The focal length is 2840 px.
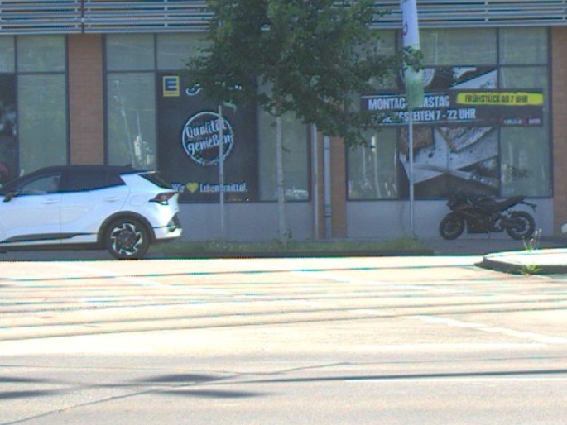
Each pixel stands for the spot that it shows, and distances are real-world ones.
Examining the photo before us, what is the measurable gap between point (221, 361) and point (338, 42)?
3363 centimetres

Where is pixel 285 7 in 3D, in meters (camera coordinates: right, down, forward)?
(0.05, -3.90, 54.06)

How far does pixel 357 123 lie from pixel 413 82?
8536mm

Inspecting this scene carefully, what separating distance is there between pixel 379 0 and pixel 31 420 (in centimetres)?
3774

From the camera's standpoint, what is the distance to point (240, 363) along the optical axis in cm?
1992

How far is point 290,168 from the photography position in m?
63.1

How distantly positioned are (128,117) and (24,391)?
1801 inches

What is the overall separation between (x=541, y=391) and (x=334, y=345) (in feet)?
14.2

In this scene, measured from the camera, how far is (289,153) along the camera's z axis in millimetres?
63106

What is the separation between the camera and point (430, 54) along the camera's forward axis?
2156 inches

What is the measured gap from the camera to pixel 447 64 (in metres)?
63.0

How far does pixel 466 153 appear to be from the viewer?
207 feet

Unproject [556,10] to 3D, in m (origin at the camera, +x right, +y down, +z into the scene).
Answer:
(5.98, -4.41, 62.35)

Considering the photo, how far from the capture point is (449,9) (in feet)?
205

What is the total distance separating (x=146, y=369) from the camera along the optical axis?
1942cm

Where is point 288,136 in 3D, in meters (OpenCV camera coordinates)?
(0.12, -1.70, 63.12)

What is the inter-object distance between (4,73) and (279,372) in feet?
147

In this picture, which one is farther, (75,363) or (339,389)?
(75,363)

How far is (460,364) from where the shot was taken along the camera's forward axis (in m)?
20.1
